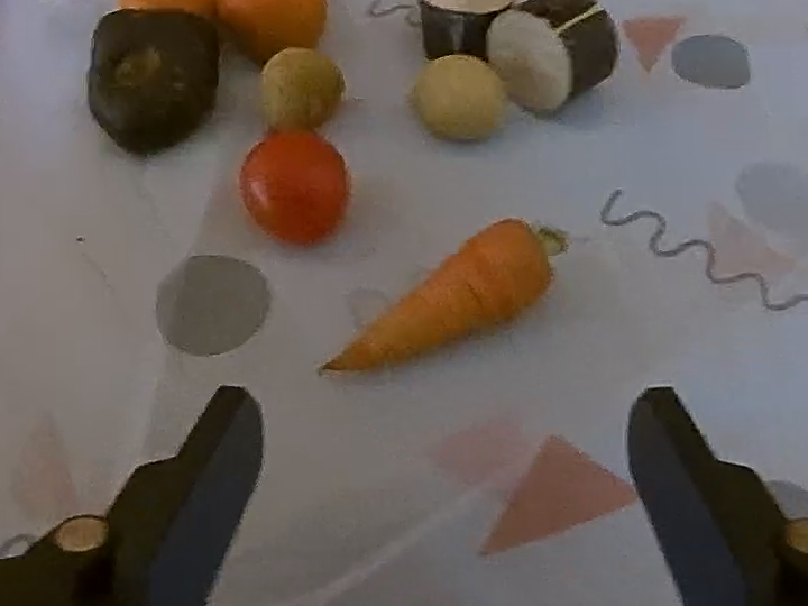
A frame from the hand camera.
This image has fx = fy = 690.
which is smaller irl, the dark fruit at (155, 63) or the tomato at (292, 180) the tomato
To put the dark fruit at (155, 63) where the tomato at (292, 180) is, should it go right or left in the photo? right
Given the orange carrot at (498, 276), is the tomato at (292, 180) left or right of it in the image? left
